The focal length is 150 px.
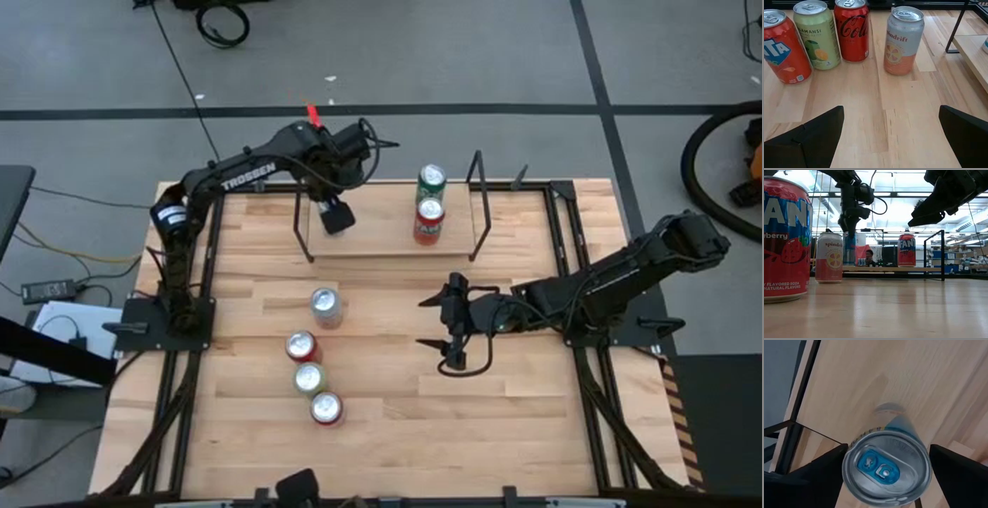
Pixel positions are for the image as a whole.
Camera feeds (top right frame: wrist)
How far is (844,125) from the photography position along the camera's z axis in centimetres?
25.2

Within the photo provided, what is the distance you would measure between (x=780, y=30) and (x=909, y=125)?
0.251 m

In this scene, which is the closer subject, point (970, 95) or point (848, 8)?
point (848, 8)

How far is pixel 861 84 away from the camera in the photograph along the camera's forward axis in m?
0.310

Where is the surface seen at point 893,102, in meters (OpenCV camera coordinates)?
(0.034, 0.035, 0.284)

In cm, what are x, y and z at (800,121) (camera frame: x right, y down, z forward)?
(-12.6, 6.3, 25.4)

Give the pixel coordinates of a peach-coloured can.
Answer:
(903, 41)

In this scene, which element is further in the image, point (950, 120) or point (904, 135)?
point (904, 135)

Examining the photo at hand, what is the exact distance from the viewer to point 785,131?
242mm

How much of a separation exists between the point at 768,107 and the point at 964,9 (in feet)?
1.395

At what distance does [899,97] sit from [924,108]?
0.166ft

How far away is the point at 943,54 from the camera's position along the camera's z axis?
1.258ft

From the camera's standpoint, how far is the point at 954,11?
1.804 ft

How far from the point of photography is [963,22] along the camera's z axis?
49.7 centimetres

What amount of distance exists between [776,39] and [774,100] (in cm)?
11.6

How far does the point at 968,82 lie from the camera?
322mm

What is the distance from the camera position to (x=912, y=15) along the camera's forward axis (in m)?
0.254

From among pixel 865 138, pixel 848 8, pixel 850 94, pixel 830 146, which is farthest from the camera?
pixel 850 94
